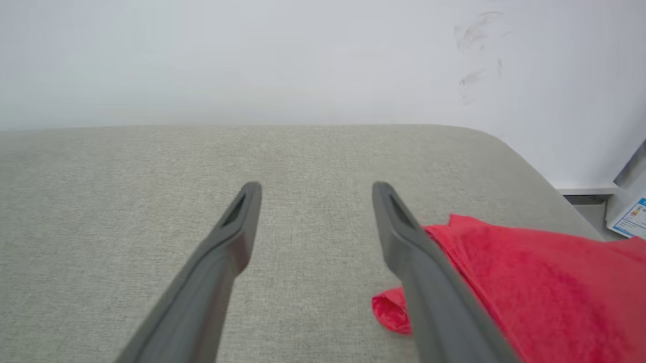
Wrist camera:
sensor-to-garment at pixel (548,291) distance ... 0.186 metres
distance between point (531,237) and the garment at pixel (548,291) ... 0.043 metres
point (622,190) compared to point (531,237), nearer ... point (531,237)
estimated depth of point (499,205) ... 0.302 metres
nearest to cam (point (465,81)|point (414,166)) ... point (414,166)
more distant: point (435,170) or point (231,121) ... point (231,121)
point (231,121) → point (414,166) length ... 0.423 metres
